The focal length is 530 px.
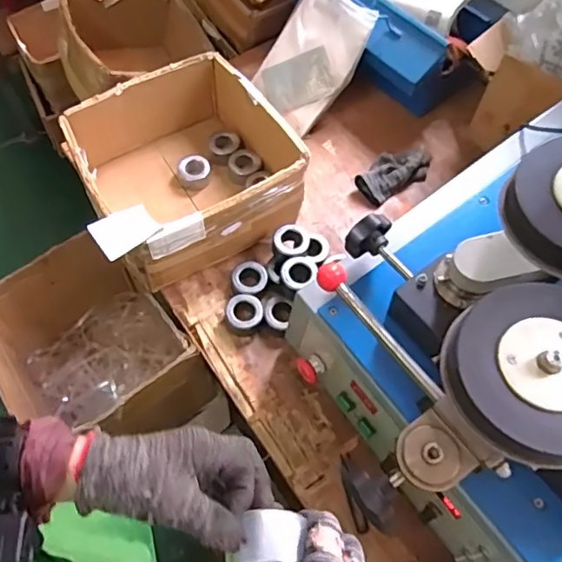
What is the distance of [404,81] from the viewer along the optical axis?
1.01 meters

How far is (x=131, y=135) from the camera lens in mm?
1010

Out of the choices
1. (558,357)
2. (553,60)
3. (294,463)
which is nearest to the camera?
(558,357)

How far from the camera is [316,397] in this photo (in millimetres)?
846

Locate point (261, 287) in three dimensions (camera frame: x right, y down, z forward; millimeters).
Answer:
(-37, 6, 897)

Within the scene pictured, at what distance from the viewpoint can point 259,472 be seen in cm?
43.1

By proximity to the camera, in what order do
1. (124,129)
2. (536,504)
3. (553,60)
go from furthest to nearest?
(124,129), (553,60), (536,504)

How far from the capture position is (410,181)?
1.03 metres

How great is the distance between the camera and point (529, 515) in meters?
0.62

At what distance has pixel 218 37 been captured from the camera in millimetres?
1267

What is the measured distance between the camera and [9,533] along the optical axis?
13.57 inches

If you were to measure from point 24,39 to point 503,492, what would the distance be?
5.207ft

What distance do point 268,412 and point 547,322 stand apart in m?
0.47

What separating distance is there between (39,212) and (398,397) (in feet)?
4.88

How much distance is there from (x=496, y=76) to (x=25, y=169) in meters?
1.55

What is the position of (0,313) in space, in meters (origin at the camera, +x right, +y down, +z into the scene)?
(-0.526, 0.058, 0.951)

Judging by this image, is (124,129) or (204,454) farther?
(124,129)

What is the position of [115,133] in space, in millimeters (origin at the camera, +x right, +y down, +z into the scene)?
(-329, -292, 994)

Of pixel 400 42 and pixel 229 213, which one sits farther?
pixel 400 42

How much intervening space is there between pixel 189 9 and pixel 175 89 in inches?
20.49

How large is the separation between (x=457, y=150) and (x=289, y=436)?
26.15 inches

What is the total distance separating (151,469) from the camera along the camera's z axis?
371 millimetres

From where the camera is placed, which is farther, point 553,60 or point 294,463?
point 553,60
